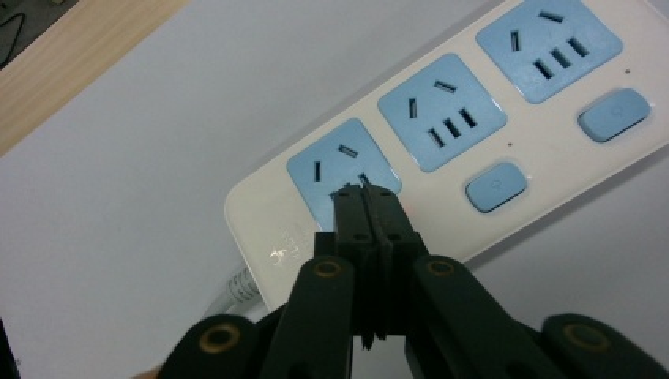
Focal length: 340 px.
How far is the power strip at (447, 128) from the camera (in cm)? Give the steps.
Actual span ≈ 7.0 cm
Endpoints: (410, 64), (510, 235)
Span in pixels = √((510 - 410)² + (235 - 64)²) = 198 px
Distance = focal length × actual span / span in pixels = 340 × 7.0 / 198 = 12.0 cm
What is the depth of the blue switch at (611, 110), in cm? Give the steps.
Actual span ≈ 1.1 cm
Endpoints: (605, 99), (623, 130)
Span in pixels = √((623 - 605)² + (130 - 99)²) = 36 px
Distance = focal length × actual span / span in pixels = 340 × 1.1 / 36 = 10.4 cm
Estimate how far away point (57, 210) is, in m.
0.201
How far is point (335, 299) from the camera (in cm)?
6.2
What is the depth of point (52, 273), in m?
0.194
